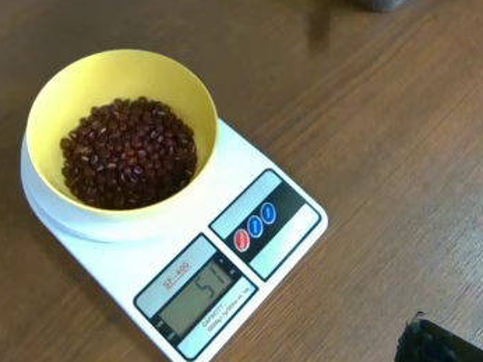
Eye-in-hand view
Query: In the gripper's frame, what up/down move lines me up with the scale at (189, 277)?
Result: down: 12.3 cm
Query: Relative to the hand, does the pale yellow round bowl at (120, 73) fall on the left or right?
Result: left
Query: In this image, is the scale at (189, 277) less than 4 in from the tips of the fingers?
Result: no
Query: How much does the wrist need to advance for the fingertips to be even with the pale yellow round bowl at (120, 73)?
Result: 25.0 cm
